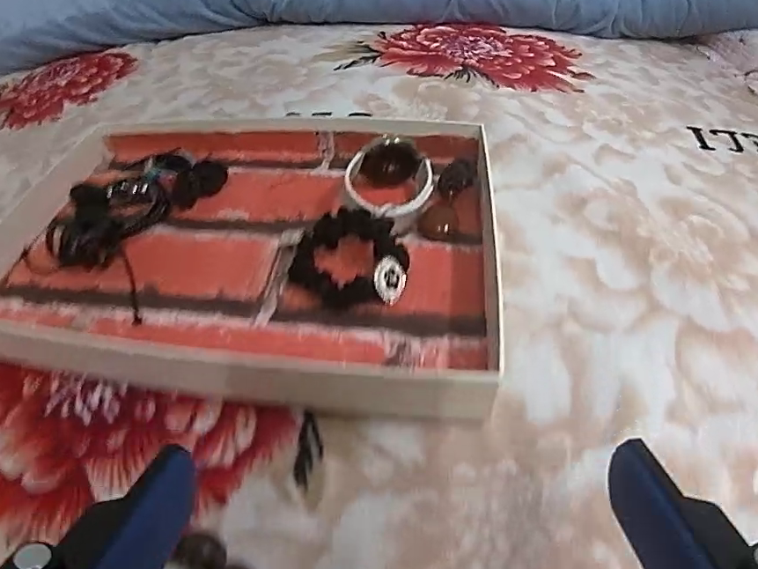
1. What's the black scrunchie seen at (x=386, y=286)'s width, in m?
0.06 meters
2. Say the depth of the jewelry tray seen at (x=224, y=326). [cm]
28 centimeters
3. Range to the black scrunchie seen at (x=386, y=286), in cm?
29 centimeters
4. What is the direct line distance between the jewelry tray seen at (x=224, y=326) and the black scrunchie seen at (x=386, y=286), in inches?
4 inches
